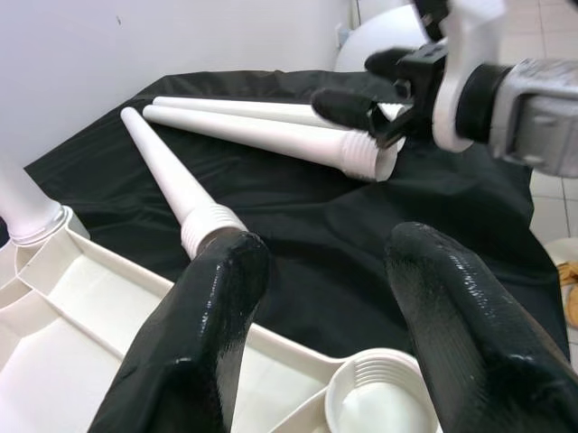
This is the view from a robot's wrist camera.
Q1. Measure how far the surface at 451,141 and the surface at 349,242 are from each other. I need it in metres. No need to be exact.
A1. ~0.10 metres

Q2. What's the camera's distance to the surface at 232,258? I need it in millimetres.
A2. ~79 millimetres

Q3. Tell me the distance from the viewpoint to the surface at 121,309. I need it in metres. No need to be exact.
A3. ~0.26 metres

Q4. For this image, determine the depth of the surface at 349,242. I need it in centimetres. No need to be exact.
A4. ~28 centimetres

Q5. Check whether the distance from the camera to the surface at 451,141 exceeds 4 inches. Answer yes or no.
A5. yes

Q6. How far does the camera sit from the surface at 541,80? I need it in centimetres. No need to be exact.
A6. ~19 centimetres

